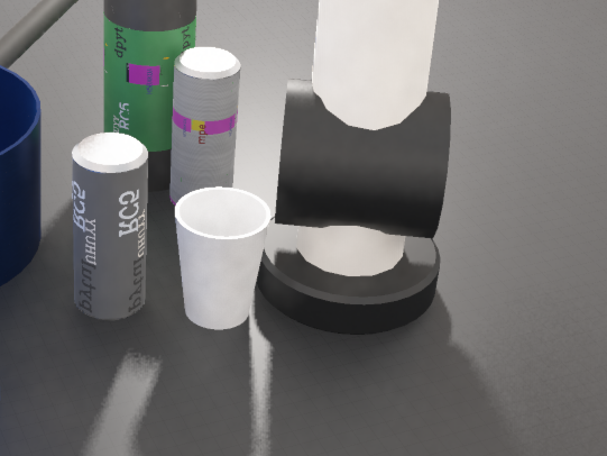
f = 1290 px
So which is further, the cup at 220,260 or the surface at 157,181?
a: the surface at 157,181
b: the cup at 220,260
a: the surface at 157,181
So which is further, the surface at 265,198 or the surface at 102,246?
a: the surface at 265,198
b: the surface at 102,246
a: the surface at 265,198
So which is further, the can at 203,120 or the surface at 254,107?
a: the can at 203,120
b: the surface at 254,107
b: the surface at 254,107
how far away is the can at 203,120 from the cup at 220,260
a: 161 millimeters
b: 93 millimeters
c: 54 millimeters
a: 161 millimeters
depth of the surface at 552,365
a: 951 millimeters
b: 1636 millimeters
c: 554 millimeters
a: 951 millimeters
